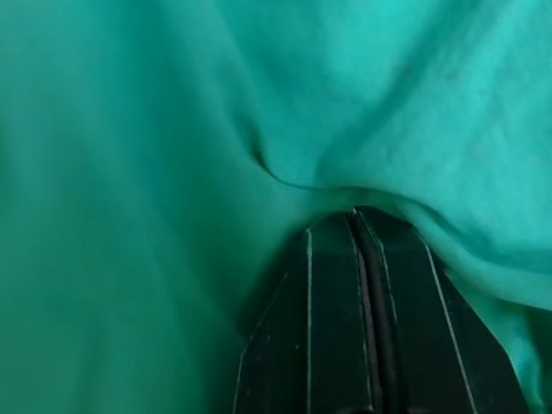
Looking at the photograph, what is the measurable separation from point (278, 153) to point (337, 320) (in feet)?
0.097

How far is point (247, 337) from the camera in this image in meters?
0.083

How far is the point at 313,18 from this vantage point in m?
0.078

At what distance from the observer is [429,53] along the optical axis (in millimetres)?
78

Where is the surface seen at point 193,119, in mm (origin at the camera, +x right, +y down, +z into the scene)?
(-12, -13, 80)

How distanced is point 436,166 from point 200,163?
0.119 ft

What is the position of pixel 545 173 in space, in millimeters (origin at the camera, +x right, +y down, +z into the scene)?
(44, -5, 84)

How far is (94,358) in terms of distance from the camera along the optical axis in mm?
76

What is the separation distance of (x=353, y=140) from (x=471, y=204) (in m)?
0.021

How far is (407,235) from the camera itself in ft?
0.247

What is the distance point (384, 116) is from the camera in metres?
0.081

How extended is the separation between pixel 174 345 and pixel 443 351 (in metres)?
0.038

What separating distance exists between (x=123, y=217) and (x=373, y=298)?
0.037m

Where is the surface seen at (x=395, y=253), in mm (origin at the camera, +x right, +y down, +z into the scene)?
(16, 6, 72)

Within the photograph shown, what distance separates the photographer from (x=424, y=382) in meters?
0.059

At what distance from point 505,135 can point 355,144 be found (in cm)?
2.4

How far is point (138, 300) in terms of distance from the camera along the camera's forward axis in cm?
7.9

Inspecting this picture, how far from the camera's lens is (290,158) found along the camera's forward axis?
84 millimetres
